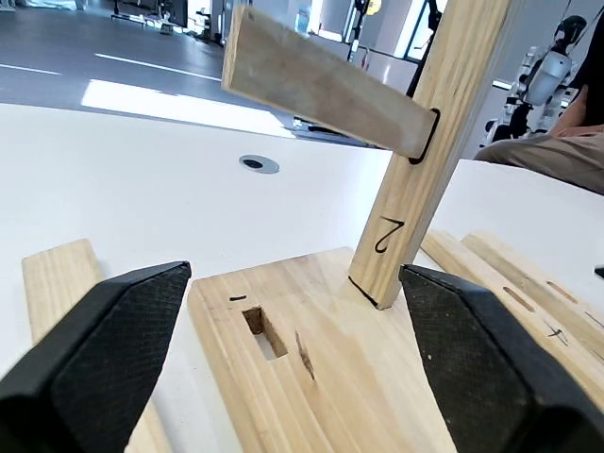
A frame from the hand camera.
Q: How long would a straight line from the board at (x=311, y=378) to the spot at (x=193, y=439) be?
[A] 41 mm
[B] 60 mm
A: B
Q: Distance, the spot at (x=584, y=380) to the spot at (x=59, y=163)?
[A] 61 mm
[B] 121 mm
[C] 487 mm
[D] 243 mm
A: C
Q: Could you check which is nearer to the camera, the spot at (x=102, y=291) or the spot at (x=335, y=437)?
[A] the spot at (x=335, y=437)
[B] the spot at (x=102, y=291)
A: B
